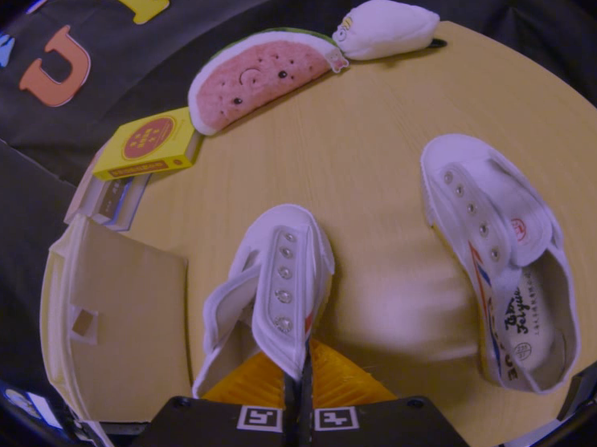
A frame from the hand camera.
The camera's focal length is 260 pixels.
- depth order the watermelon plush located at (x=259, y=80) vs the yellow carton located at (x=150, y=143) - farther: the yellow carton
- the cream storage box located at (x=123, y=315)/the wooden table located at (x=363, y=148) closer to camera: the cream storage box
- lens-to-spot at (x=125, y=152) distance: 18 inches
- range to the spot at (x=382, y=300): 8 inches
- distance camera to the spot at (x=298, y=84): 15 inches
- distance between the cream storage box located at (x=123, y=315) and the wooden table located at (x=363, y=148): 14 inches
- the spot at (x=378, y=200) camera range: 10 inches
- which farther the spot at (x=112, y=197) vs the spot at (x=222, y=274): the spot at (x=112, y=197)
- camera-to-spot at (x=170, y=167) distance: 18 inches
